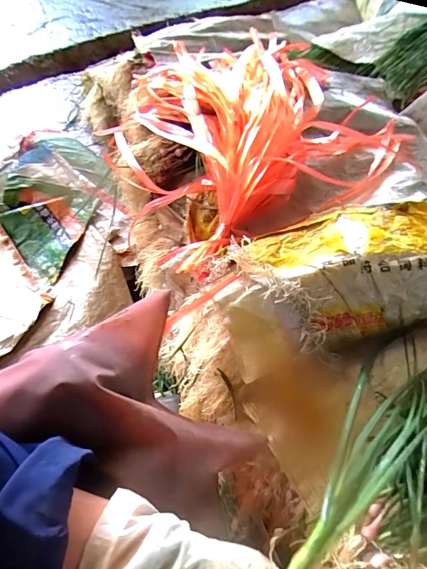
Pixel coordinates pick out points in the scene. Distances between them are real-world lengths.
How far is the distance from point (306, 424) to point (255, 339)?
0.14 meters

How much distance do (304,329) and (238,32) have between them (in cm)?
122.8

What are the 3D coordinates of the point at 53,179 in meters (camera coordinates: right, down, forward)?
(-0.434, -0.286, 1.019)

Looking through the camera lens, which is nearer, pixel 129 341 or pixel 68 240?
pixel 129 341

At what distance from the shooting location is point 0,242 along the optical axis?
95.7 cm

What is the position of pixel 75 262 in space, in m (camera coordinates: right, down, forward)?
(-0.335, -0.053, 0.914)

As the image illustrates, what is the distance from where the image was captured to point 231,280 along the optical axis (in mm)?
550

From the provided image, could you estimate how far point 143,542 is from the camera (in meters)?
0.27

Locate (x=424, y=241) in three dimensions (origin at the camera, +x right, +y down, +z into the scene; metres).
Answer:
(0.305, -0.062, 0.542)

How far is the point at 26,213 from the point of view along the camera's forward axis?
975mm

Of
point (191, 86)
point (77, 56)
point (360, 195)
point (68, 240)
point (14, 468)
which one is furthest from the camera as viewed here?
point (77, 56)

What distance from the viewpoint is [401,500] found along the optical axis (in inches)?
16.61

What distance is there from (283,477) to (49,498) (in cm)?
36.1

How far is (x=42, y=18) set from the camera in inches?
70.61

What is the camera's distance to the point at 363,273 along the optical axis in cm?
50.2

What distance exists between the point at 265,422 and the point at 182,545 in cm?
28.5

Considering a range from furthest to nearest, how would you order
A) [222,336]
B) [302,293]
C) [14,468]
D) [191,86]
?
1. [191,86]
2. [222,336]
3. [302,293]
4. [14,468]

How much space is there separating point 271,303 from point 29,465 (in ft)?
1.05

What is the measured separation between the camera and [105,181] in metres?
1.01

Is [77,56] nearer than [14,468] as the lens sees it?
No

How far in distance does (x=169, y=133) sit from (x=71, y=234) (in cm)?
36.9

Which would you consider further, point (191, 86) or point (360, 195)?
point (191, 86)

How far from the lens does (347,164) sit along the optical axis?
79.5 cm
